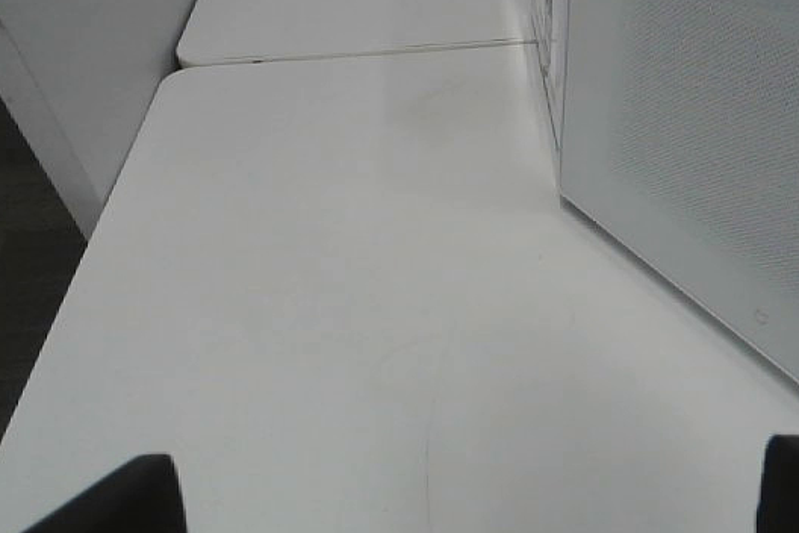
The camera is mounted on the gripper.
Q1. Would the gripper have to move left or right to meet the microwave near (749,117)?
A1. right

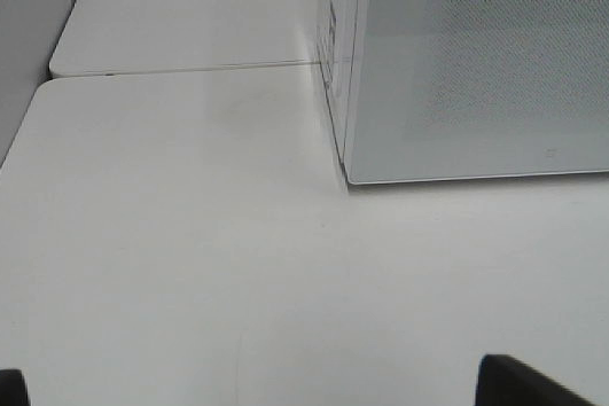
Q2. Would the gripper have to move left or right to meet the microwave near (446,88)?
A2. right

